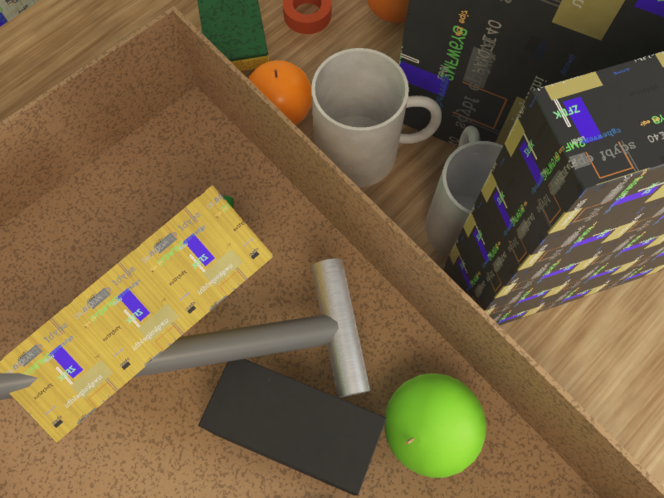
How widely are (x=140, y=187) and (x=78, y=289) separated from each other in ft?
0.389

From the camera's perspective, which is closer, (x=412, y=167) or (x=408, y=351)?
(x=408, y=351)

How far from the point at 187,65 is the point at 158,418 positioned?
0.350 m

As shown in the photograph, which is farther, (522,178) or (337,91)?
(337,91)

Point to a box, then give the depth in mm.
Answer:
(570, 195), 335 mm

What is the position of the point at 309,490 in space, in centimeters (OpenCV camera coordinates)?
(-2.0, 20.7, 56.6)

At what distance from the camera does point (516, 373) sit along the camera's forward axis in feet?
1.723

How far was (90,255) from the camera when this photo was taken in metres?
0.642

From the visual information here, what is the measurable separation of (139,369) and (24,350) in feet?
0.261

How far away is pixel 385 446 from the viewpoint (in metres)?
0.579

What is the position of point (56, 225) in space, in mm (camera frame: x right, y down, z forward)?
(-273, -23, 652)

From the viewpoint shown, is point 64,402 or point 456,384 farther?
point 456,384

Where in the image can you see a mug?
(362, 103)

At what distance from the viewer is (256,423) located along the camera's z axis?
19.88 inches

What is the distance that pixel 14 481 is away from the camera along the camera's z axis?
1.862ft

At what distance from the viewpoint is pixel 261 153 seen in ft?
2.237

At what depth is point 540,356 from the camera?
61.1 cm

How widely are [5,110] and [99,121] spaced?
5.44 inches

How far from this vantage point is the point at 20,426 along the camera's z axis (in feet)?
1.916
